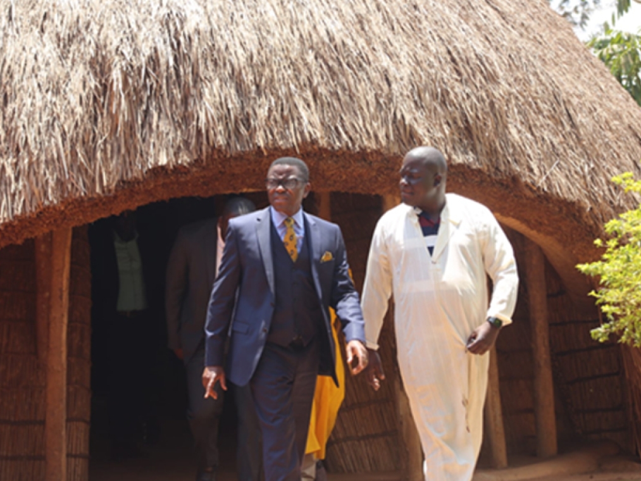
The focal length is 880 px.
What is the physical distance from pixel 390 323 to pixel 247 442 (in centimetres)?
193

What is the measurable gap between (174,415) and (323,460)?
2.81 m

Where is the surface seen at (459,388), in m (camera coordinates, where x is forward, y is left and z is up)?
(3.61, -0.57, -0.61)

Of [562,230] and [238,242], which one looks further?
[562,230]

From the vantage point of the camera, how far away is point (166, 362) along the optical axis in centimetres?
868

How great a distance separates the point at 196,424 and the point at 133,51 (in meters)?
2.05

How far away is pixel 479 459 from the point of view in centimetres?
641

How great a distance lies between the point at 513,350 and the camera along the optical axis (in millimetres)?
7062

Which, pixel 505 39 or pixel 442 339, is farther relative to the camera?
pixel 505 39

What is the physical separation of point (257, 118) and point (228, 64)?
0.36 meters

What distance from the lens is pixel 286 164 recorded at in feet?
12.5

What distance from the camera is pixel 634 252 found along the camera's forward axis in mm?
4541

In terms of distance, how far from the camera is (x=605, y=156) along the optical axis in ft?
19.6

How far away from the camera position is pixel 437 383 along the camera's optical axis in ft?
11.9

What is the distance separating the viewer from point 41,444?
218 inches

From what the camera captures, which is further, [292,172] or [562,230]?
[562,230]

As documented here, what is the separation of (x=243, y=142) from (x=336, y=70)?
756 mm

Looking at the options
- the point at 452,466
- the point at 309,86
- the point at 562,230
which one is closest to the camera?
the point at 452,466

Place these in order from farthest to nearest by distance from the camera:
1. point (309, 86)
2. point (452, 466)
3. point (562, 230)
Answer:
point (562, 230) > point (309, 86) > point (452, 466)

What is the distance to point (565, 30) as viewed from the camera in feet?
25.4

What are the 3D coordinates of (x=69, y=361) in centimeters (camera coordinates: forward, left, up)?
(574, 163, -78)

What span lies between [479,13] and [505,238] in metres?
2.94

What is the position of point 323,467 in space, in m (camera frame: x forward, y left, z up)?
(5.68, -0.02, -1.46)
